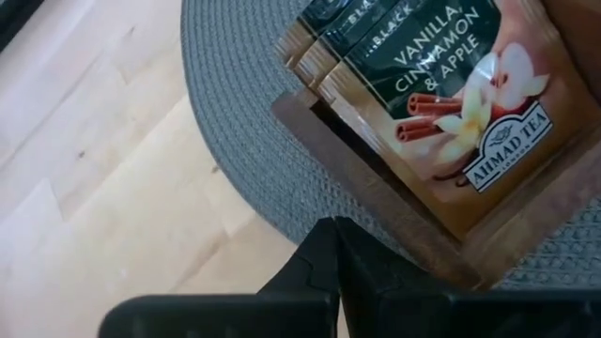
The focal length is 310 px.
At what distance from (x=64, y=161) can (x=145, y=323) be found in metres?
0.216

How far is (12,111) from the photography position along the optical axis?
0.232 m

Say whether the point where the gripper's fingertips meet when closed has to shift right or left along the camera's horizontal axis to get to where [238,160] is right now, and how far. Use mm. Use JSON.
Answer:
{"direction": "left", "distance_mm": 43}

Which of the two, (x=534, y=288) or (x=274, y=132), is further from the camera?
(x=274, y=132)

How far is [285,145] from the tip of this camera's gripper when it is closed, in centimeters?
5.2

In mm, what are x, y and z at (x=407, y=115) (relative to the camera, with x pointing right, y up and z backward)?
(31, 17, -89)

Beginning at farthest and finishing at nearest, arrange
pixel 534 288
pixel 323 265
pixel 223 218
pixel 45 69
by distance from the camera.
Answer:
pixel 45 69 → pixel 223 218 → pixel 534 288 → pixel 323 265

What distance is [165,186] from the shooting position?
0.167 metres

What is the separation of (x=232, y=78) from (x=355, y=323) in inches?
5.38

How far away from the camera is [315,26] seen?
8.8 cm

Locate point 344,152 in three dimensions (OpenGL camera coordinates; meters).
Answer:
(0.013, 0.006, -0.095)

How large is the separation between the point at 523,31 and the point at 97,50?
0.824 feet

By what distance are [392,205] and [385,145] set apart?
1.9 cm

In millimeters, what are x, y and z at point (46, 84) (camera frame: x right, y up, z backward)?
(-193, 65, -226)

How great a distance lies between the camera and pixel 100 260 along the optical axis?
6.71 inches

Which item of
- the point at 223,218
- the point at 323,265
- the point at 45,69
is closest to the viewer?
the point at 323,265

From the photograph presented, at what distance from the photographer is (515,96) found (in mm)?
89

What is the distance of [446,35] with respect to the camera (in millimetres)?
86

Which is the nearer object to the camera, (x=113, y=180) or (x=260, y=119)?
(x=260, y=119)

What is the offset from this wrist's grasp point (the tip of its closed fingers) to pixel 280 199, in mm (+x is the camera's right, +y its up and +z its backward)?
(-21, 6, -33)

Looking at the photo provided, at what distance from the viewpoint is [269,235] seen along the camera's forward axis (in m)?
0.140

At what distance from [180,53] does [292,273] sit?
0.555 feet

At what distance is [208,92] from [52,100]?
0.454 feet

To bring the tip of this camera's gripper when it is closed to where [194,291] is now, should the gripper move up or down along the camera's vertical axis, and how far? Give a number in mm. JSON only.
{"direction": "down", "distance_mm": 39}

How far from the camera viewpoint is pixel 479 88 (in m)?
0.088

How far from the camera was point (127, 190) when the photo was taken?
0.176 metres

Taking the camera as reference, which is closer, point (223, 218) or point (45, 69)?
point (223, 218)
